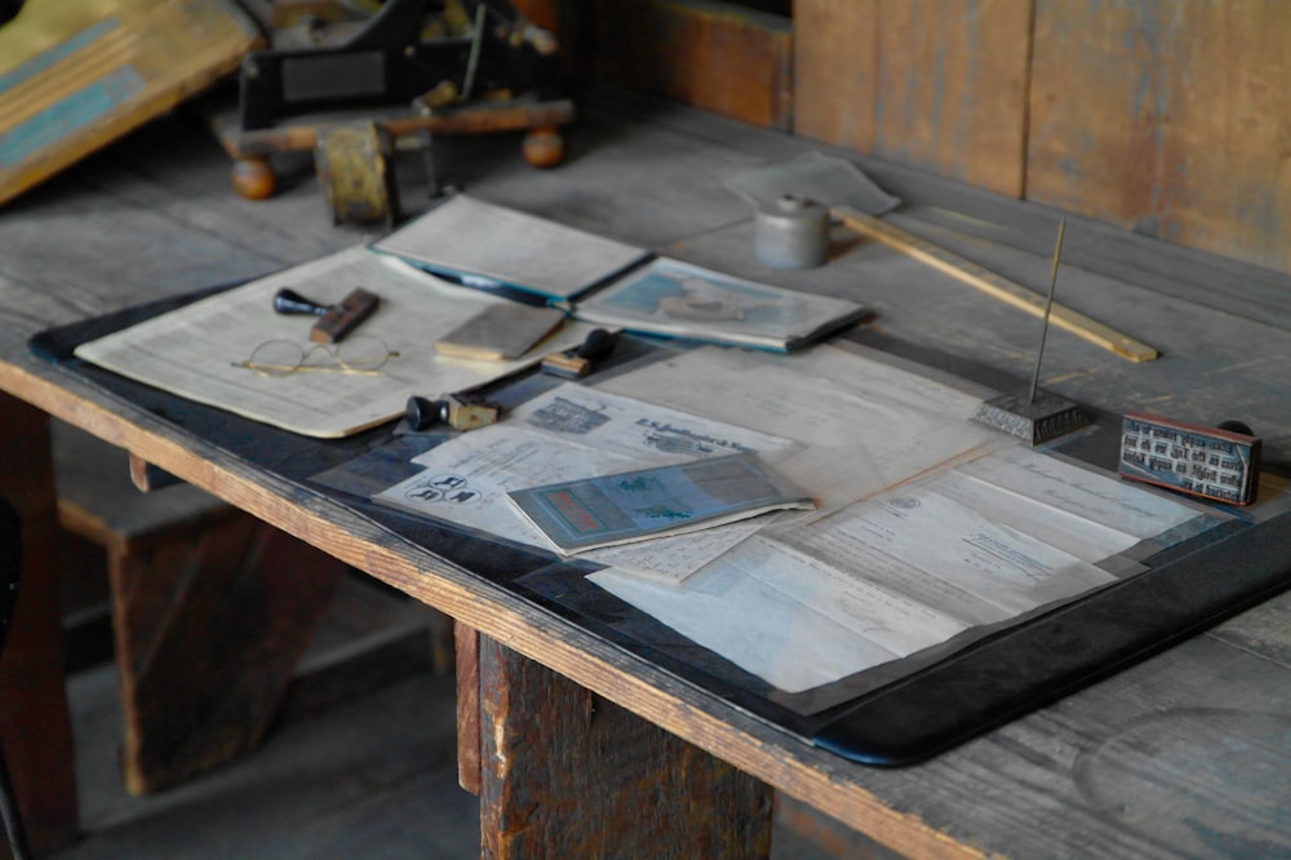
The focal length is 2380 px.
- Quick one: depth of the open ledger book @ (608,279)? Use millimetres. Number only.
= 1457
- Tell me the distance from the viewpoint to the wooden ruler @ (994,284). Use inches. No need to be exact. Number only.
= 57
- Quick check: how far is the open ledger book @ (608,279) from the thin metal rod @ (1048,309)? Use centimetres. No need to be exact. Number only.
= 30
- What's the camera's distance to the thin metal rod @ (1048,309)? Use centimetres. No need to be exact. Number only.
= 128
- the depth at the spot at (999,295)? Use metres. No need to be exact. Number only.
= 1.45
